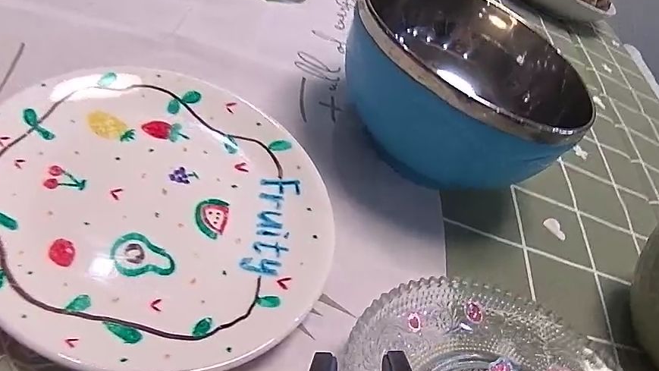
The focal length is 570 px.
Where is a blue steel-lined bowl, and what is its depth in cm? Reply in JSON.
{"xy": [462, 95], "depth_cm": 20.9}
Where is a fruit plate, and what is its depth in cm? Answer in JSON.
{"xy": [471, 335], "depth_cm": 19.6}
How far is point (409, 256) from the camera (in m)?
0.24
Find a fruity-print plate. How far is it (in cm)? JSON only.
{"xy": [138, 226], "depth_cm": 18.8}
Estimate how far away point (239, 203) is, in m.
0.21
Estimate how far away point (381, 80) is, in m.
0.23
